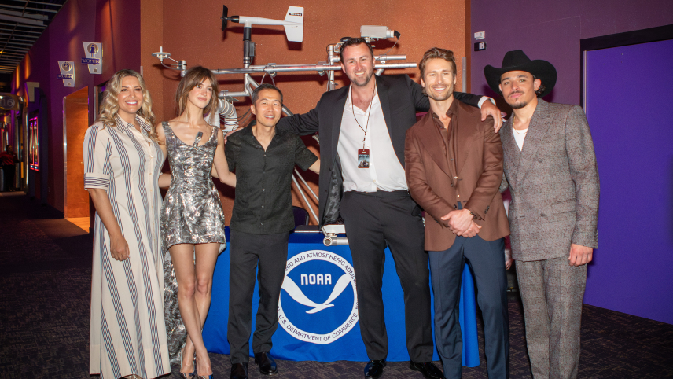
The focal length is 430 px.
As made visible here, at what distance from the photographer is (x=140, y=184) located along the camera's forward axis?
237 cm

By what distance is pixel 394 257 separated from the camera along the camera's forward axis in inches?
97.2

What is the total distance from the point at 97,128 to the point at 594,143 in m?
3.71

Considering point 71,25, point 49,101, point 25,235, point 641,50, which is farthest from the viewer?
point 49,101

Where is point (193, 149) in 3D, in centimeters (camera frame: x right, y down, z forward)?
(-80, -22, 239)

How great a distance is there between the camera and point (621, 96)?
3.45 metres

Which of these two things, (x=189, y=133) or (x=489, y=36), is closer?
(x=189, y=133)

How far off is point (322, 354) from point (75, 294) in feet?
9.67

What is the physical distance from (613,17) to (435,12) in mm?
1562

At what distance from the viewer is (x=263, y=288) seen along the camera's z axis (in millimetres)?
2537

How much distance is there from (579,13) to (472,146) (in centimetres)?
230

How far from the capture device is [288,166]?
2592mm

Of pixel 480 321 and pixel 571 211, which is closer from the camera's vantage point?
pixel 571 211

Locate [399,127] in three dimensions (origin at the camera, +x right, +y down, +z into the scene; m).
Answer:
(0.36, -0.35, 2.46)

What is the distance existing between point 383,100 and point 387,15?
7.53ft

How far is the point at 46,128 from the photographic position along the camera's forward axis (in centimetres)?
1093

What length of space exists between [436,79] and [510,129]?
0.48m

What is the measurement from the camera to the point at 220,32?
484 cm

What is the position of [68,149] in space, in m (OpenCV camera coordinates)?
(-5.80, -0.87, 9.28)

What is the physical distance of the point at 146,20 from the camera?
506 cm

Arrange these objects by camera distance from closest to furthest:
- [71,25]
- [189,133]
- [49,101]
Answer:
1. [189,133]
2. [71,25]
3. [49,101]

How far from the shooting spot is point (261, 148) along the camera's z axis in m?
2.53

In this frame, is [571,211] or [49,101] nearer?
[571,211]
